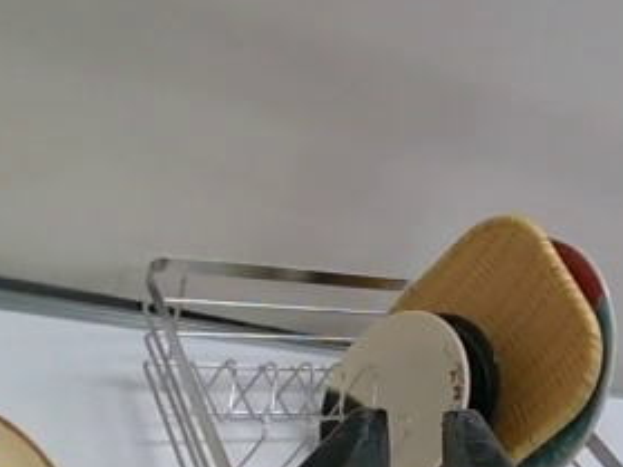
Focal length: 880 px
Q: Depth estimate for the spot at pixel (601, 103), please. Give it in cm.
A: 82 cm
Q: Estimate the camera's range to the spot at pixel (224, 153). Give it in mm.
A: 776 mm
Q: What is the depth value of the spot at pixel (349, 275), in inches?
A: 32 in
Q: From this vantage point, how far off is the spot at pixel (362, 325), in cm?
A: 88 cm
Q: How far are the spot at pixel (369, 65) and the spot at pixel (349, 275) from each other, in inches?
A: 7 in
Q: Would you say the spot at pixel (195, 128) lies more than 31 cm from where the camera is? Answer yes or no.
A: yes
